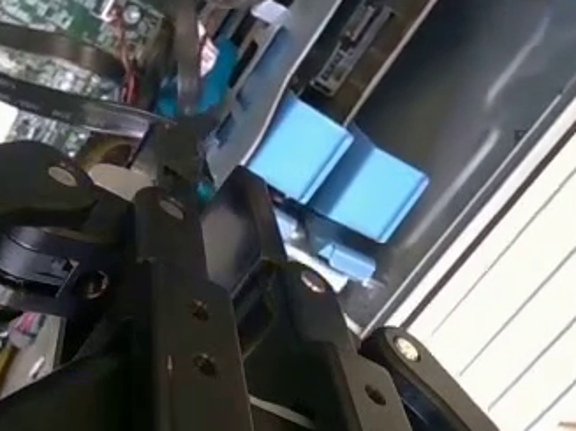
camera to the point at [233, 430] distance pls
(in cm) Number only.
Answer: 7.5
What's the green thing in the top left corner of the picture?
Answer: a circuit board
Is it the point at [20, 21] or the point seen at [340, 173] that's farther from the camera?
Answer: point at [20, 21]
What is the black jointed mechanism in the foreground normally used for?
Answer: It's a gripper, used for grasping and holding objects.
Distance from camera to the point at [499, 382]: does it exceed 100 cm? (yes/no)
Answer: No
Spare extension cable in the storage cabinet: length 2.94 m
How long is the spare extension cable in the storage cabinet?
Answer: The spare extension cable is 2.94 m long.
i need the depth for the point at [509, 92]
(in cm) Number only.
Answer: 24.2
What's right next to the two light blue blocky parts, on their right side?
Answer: A dark, shiny metal panel is just to the right of them.
